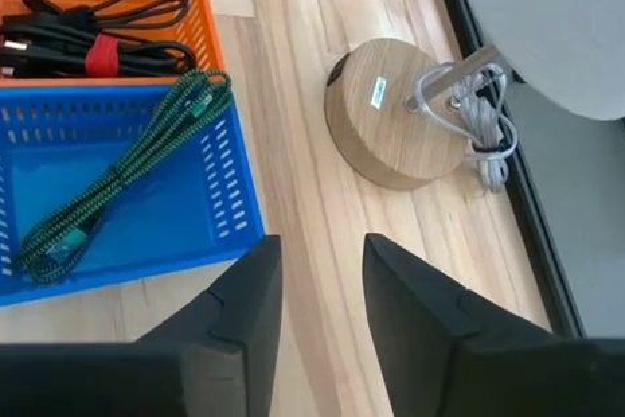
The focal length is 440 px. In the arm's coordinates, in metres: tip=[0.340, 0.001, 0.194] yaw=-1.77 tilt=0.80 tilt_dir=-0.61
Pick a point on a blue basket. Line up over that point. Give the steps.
Blue basket: pixel (7, 163)
Spot straight below the gripper: (182, 307)
Gap right in the picture ≈ -0.117 m
Gap up in the picture ≈ 0.081 m
Picture right, in the arm's axes = (cos(yaw), sin(yaw)) = (cos(-1.77), sin(-1.77)) = (-0.198, -0.980)
Picture up, in the arm's axes = (-sin(yaw), cos(yaw)) = (0.980, -0.198)
Move = gap right × picture right + gap up × picture up = -0.117 × (-0.198, -0.980) + 0.081 × (0.980, -0.198) = (0.103, 0.099) m
Target = tip + move = (0.340, 0.001) + (0.103, 0.099) = (0.443, 0.100) m
Distance to move = √(0.103² + 0.099²) = 0.143 m
Lined up before the move (within 0.02 m)? 0.143 ≥ 0.02, so no
